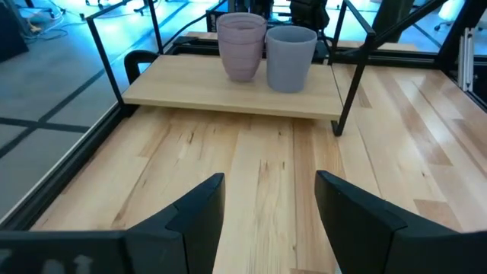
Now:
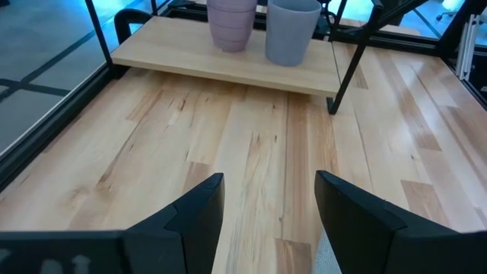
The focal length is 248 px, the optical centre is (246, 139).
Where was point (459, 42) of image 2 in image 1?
[457, 54]
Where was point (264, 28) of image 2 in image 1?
[266, 59]
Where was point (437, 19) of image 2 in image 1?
[436, 29]
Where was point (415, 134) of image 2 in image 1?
[423, 150]
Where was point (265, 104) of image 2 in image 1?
[271, 131]
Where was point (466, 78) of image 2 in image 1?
[469, 89]
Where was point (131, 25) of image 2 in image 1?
[139, 65]
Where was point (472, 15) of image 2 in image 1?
[467, 28]
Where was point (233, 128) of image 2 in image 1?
[241, 157]
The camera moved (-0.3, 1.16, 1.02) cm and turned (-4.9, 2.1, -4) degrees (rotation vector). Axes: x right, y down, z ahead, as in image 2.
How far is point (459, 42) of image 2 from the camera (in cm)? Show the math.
In image 1: (457, 54)
Lens distortion: small
Corrected for the turn = (457, 54) rotated by (4.9, -2.1, 4) degrees = (454, 47)
Shift in x = 454 - 459 = -5 px, too small to triangulate
Estimated depth ≈ 60.5 cm
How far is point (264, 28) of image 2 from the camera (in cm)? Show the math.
In image 1: (266, 59)
Lens distortion: small
Corrected for the turn = (266, 59) rotated by (4.9, -2.1, 4) degrees = (264, 36)
Shift in y = 36 - 28 = 8 px, too small to triangulate
Estimated depth ≈ 64.3 cm
